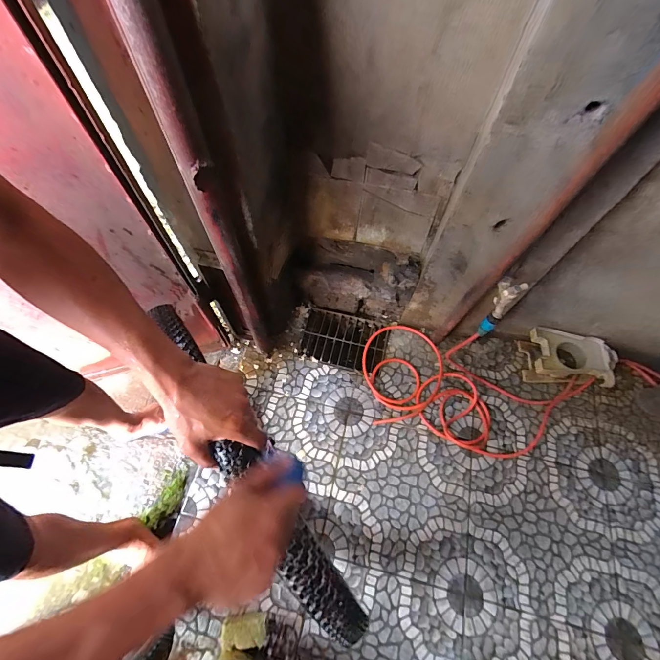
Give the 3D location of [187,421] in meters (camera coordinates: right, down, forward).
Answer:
(-0.156, 0.100, 0.372)

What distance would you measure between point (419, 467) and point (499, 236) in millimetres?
686

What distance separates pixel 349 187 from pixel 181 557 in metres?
0.802

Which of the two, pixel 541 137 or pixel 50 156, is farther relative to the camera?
pixel 541 137

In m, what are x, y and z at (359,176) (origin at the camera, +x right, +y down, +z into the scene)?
(0.070, -0.370, 0.819)

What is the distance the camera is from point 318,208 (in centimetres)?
91.4

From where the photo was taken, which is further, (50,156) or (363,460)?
(363,460)

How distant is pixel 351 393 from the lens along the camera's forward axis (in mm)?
1123

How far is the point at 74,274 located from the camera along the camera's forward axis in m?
0.338

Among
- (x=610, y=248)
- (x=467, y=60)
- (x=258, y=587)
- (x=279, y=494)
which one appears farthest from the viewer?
(x=610, y=248)

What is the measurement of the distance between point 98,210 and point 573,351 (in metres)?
1.341

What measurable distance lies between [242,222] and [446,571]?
1021 millimetres

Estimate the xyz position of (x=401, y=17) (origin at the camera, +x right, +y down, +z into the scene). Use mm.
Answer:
(113, -495, 538)

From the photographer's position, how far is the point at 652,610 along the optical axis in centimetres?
88.1

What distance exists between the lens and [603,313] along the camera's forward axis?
39.36 inches

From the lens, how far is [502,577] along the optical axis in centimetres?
90.9

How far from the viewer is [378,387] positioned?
3.712 feet

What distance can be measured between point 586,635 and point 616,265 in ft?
3.079

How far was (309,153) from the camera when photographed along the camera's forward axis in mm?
786

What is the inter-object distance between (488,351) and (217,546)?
1117mm

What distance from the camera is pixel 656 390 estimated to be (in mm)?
1091

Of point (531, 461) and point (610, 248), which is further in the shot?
point (531, 461)

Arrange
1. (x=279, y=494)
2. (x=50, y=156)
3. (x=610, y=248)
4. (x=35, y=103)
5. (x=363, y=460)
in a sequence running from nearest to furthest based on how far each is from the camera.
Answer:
(x=279, y=494) < (x=35, y=103) < (x=50, y=156) < (x=610, y=248) < (x=363, y=460)
